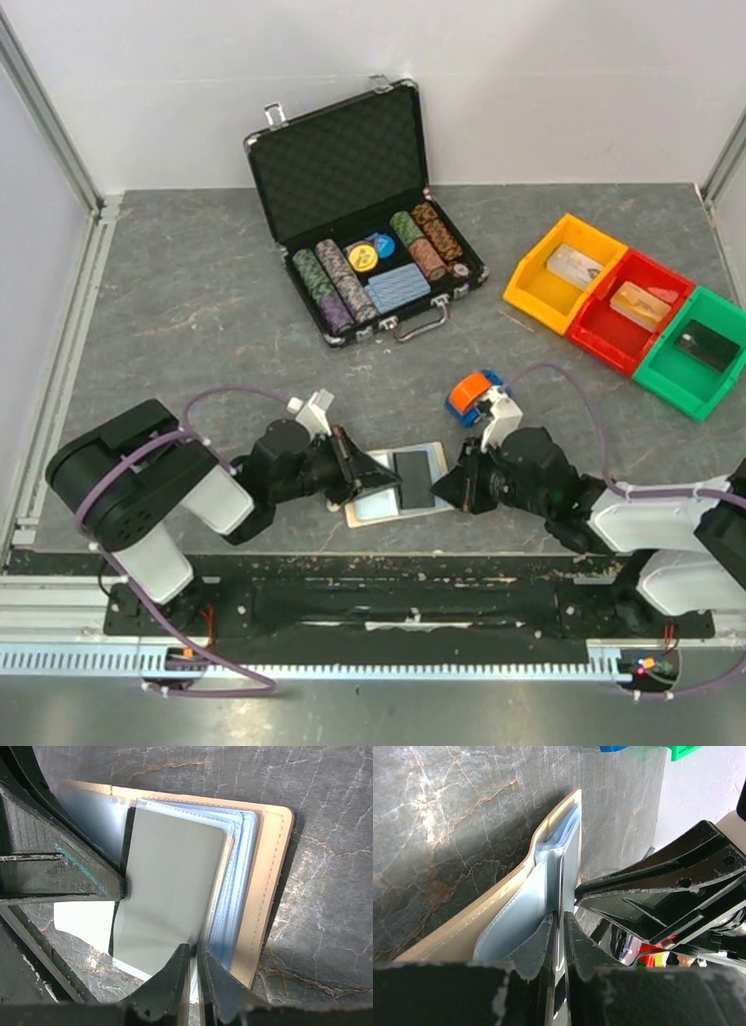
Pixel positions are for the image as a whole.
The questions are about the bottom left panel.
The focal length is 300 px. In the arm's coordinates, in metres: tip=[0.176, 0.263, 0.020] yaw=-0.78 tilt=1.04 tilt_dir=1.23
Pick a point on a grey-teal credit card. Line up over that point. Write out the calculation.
Grey-teal credit card: at (174, 879)
Spot straight below the gripper: (209, 947)
Gap right in the image ≈ -0.011 m
Gap up in the image ≈ 0.035 m
Image right, in the arm's axes = (cos(yaw), sin(yaw)) = (cos(-0.78), sin(-0.78)) = (0.711, -0.703)
Image up, in the arm's axes = (-sin(yaw), cos(yaw)) = (0.703, 0.711)
Move = gap right · image right + gap up · image up = -0.011 · (0.711, -0.703) + 0.035 · (0.703, 0.711) = (0.017, 0.033) m
Target = tip + move = (0.176, 0.263) + (0.017, 0.033) = (0.193, 0.296) m
Distance to move = √(0.017² + 0.033²) = 0.037 m
Lined up already (within 0.02 m)? 0.037 ≥ 0.02, so no
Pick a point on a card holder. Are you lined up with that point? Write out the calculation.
Card holder: at (274, 879)
Spot straight below the gripper: (209, 947)
Gap right in the image ≈ 0.038 m
Gap up in the image ≈ 0.032 m
Image right, in the arm's axes = (cos(yaw), sin(yaw)) = (cos(-0.78), sin(-0.78)) = (0.711, -0.703)
Image up, in the arm's axes = (-sin(yaw), cos(yaw)) = (0.703, 0.711)
Move = gap right · image right + gap up · image up = 0.038 · (0.711, -0.703) + 0.032 · (0.703, 0.711) = (0.050, -0.004) m
Target = tip + move = (0.176, 0.263) + (0.050, -0.004) = (0.226, 0.259) m
Distance to move = √(0.050² + (-0.004)²) = 0.050 m
Lined up (within 0.02 m)? 0.050 ≥ 0.02, so no
